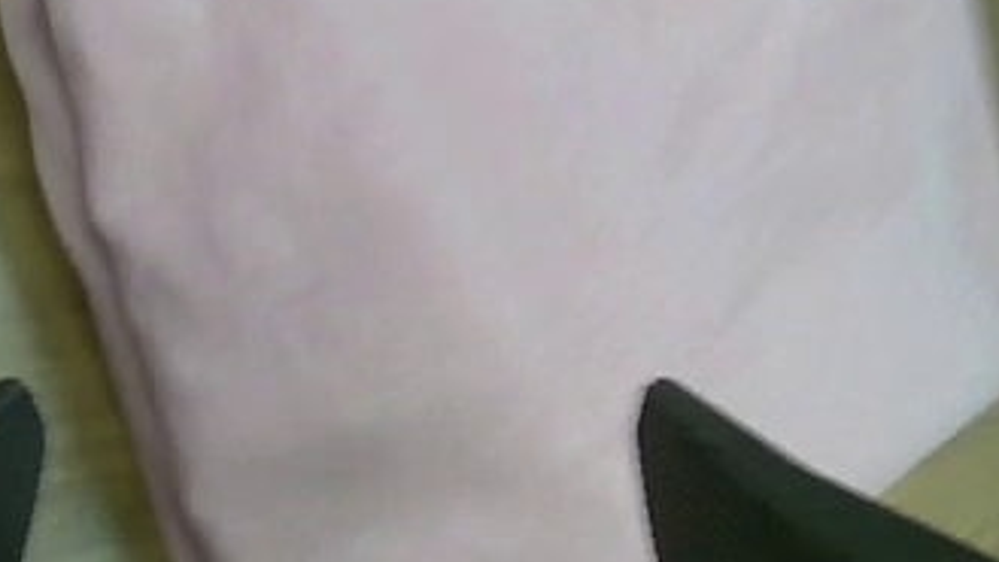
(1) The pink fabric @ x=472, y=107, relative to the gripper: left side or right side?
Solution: right
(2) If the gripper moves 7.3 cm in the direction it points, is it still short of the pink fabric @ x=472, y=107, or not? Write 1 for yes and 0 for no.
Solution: 1
